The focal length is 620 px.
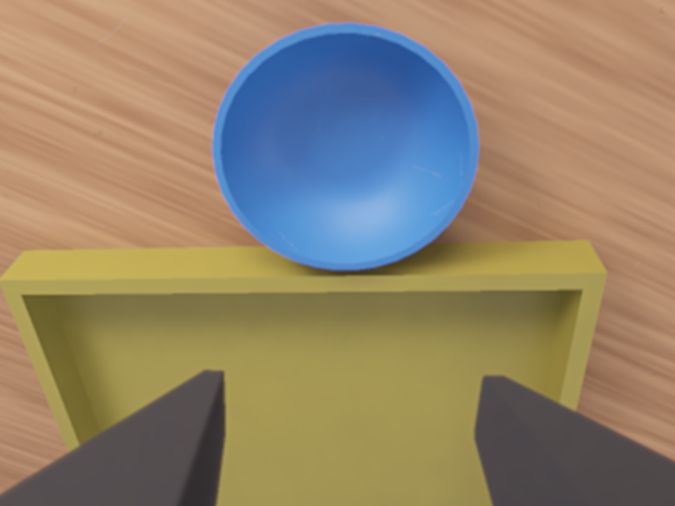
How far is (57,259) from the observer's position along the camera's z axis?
27.3 centimetres

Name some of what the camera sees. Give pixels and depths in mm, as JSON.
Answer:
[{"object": "tray", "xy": [313, 358], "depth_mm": 306}, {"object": "bowl", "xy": [345, 146], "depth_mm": 244}]

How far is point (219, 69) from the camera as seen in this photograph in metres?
0.23

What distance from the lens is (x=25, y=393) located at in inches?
13.11

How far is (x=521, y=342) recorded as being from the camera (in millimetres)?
295

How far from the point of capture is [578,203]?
259 mm

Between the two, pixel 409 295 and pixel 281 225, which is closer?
pixel 281 225

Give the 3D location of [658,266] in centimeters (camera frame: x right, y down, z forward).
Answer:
(13.7, 0.6, 27.4)

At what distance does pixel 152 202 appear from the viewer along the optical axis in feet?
0.87

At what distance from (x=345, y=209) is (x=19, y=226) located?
0.494 ft

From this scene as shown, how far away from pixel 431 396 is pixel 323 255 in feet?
0.37

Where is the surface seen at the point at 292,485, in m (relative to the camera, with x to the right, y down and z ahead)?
(-0.026, 0.136, 0.360)

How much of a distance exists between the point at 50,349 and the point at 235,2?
184 millimetres

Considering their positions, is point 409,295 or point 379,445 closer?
point 409,295

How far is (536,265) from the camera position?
0.25m

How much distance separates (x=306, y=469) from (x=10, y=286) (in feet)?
0.62

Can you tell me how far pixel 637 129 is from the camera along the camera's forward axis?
0.24 metres
